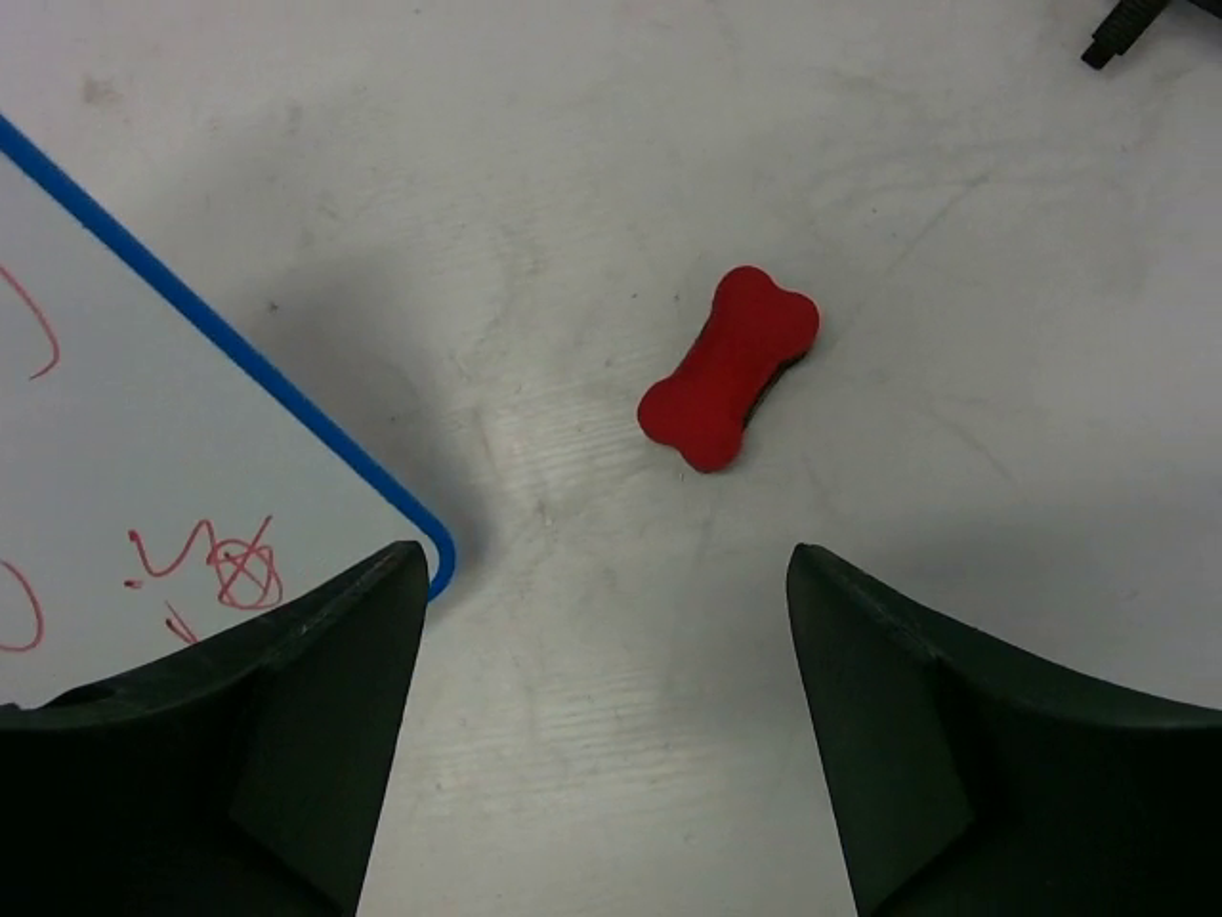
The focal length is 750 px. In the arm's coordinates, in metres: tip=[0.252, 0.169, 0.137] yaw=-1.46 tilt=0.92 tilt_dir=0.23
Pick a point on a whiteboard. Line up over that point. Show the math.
Whiteboard: at (180, 495)
Spot straight below the gripper: (654, 520)
Offset right in the picture ≈ -0.139 m
Offset up in the picture ≈ 0.009 m
Picture right, in the arm's axes = (cos(yaw), sin(yaw)) = (cos(-1.46), sin(-1.46)) = (0.111, -0.994)
Picture up, in the arm's axes = (-sin(yaw), cos(yaw)) = (0.994, 0.111)
Move = offset right × picture right + offset up × picture up = -0.139 × (0.111, -0.994) + 0.009 × (0.994, 0.111) = (-0.006, 0.139) m
Goal = tip + move = (0.252, 0.169) + (-0.006, 0.139) = (0.246, 0.308) m
Length of the move = √((-0.006)² + 0.139²) = 0.139 m
Already lined up (within 0.02 m)? 0.139 ≥ 0.02, so no
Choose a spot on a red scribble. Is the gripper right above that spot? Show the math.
Red scribble: at (35, 310)
Spot straight below the gripper: (654, 520)
Offset right in the picture ≈ -0.153 m
Offset up in the picture ≈ 0.058 m
Picture right, in the arm's axes = (cos(yaw), sin(yaw)) = (cos(-1.46), sin(-1.46)) = (0.111, -0.994)
Picture up, in the arm's axes = (-sin(yaw), cos(yaw)) = (0.994, 0.111)
Move = offset right × picture right + offset up × picture up = -0.153 × (0.111, -0.994) + 0.058 × (0.994, 0.111) = (0.041, 0.159) m
Goal = tip + move = (0.252, 0.169) + (0.041, 0.159) = (0.293, 0.328) m
Length of the move = √(0.041² + 0.159²) = 0.164 m
Lined up (within 0.02 m)? 0.164 ≥ 0.02, so no
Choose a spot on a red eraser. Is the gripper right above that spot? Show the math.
Red eraser: at (760, 325)
Spot straight below the gripper: (654, 520)
Offset right in the picture ≈ 0.039 m
Offset up in the picture ≈ 0.069 m
Picture right, in the arm's axes = (cos(yaw), sin(yaw)) = (cos(-1.46), sin(-1.46)) = (0.111, -0.994)
Picture up, in the arm's axes = (-sin(yaw), cos(yaw)) = (0.994, 0.111)
Move = offset right × picture right + offset up × picture up = 0.039 × (0.111, -0.994) + 0.069 × (0.994, 0.111) = (0.073, -0.031) m
Goal = tip + move = (0.252, 0.169) + (0.073, -0.031) = (0.325, 0.138) m
Length of the move = √(0.073² + (-0.031)²) = 0.079 m
Lined up (within 0.02 m)? 0.079 ≥ 0.02, so no
